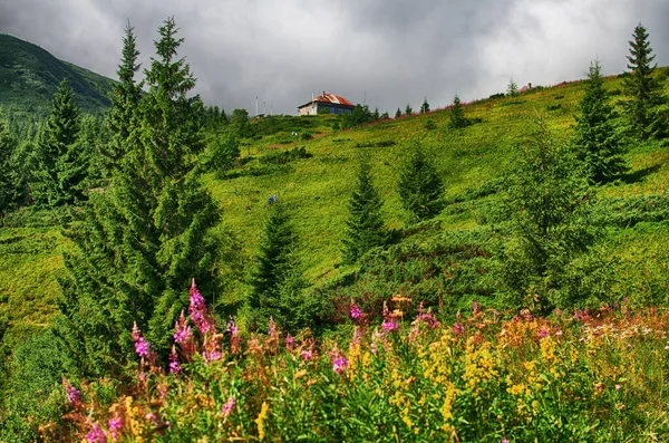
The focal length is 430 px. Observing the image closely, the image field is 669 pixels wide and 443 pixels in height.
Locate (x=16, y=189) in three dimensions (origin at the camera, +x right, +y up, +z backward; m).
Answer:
(-37.89, 3.85, -50.72)

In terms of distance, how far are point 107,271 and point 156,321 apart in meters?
3.71

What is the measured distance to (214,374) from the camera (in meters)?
3.24

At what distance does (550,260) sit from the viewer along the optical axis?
1000 cm

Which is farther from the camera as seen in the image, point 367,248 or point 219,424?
point 367,248

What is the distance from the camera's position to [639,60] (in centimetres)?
3212

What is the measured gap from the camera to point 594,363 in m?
4.41

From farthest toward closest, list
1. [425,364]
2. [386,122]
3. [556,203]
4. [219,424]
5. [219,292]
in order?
[386,122] > [219,292] > [556,203] > [425,364] > [219,424]

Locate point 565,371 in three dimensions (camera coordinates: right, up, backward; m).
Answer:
(1.90, -1.23, -3.50)

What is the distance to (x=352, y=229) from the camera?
26.3 meters

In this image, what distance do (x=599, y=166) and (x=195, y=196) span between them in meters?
22.6

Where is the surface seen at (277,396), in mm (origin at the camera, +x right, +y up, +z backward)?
(-401, -1224, -2979)

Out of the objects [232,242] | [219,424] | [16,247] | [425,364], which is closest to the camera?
[219,424]

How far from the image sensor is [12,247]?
123ft

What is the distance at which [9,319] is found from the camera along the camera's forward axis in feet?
91.0

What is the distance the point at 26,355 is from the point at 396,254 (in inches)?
802

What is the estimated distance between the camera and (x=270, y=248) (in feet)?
62.1

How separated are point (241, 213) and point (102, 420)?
3545 centimetres

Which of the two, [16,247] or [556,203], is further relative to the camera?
[16,247]

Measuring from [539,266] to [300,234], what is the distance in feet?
78.7

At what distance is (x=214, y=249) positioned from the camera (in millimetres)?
16656

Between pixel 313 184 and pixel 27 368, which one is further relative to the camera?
pixel 313 184

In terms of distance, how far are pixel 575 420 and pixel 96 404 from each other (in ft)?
12.0
